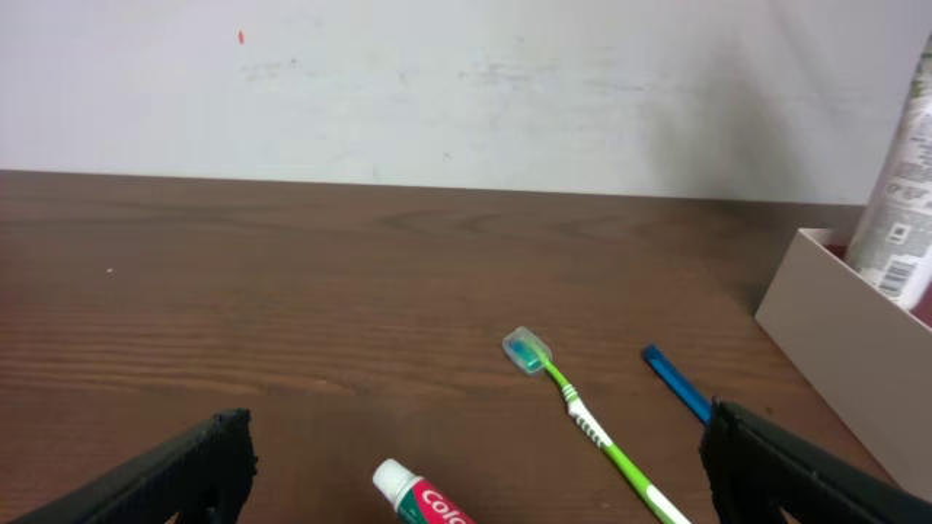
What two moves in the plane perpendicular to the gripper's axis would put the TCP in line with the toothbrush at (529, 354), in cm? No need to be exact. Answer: To center the toothbrush at (529, 354) on the tool axis, the gripper moves 4 centimeters to the right and 14 centimeters down.
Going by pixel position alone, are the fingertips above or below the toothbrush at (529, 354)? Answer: In the shot, the fingertips are below the toothbrush at (529, 354).
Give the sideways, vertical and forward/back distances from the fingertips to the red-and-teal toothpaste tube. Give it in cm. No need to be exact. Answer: About 3 centimeters to the left, 14 centimeters down and 9 centimeters forward.
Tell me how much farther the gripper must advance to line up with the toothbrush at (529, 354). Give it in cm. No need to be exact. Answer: About 21 centimeters, forward only.
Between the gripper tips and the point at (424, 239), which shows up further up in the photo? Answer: In the photo, the point at (424, 239) appears further up.
